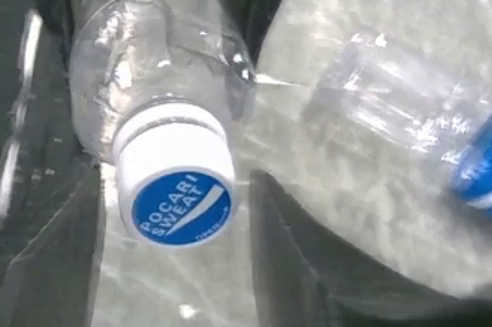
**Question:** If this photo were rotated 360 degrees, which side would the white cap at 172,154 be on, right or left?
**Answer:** Left.

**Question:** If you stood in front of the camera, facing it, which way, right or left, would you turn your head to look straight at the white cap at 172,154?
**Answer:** Right.

